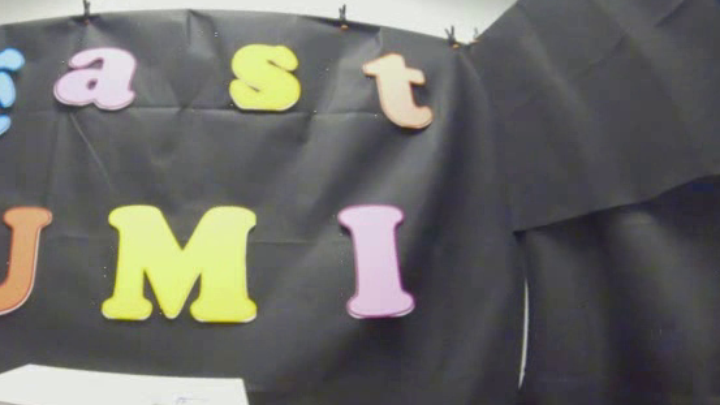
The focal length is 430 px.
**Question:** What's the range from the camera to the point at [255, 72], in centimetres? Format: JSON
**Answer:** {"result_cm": 112.1}

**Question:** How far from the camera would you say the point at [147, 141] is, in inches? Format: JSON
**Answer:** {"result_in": 37.2}

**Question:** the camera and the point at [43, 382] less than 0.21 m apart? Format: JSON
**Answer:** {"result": false}

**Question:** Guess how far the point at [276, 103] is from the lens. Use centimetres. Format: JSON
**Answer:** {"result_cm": 110.3}

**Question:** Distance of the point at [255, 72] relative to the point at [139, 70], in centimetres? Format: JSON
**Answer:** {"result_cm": 32.8}

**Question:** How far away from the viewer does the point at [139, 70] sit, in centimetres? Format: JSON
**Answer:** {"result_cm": 101.1}

